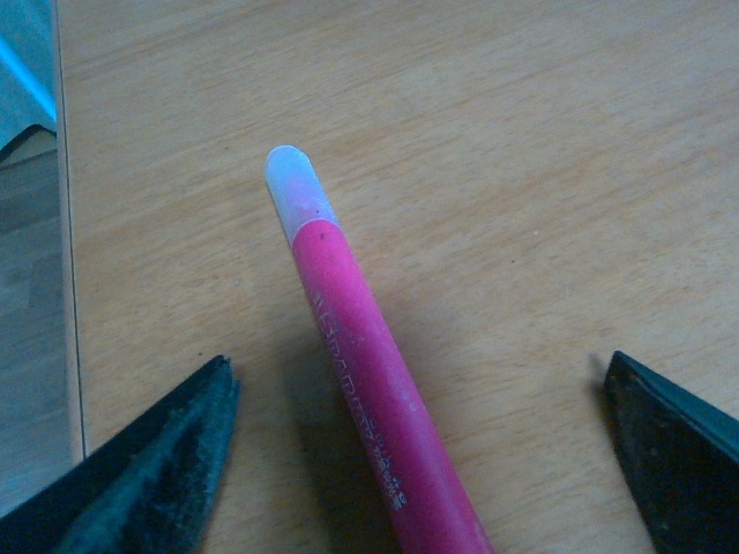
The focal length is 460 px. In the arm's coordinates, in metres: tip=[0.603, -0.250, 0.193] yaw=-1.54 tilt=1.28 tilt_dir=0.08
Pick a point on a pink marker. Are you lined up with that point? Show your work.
Pink marker: pixel (359, 359)
Going straight down, the gripper lands at: (409, 380)
Error right in the image ≈ -0.010 m
Error up in the image ≈ 0.002 m
Image right, in the arm's axes = (cos(yaw), sin(yaw)) = (cos(-1.54), sin(-1.54)) = (0.031, -1.000)
Image up, in the arm's axes = (-sin(yaw), cos(yaw)) = (1.000, 0.031)
Move = error right × image right + error up × image up = -0.010 × (0.031, -1.000) + 0.002 × (1.000, 0.031) = (0.002, 0.010) m
Target = tip + move = (0.603, -0.250) + (0.002, 0.010) = (0.605, -0.240) m
Length of the move = √(0.002² + 0.010²) = 0.010 m
Lined up (within 0.02 m)? 0.010 < 0.02, so yes
